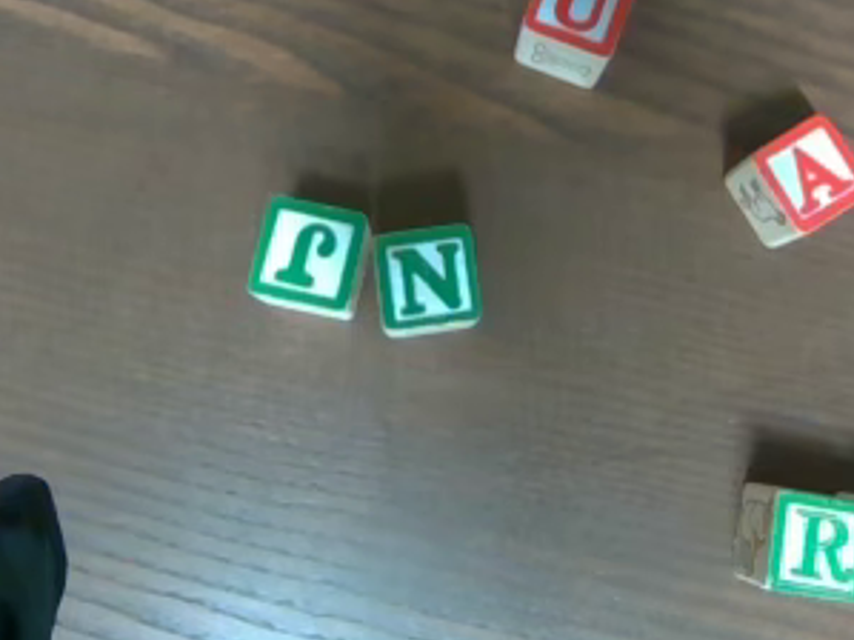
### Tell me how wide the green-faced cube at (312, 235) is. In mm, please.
31

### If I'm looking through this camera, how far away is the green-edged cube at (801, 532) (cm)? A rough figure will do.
27

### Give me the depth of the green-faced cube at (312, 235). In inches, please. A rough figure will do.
11

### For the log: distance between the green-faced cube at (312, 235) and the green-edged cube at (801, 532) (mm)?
167

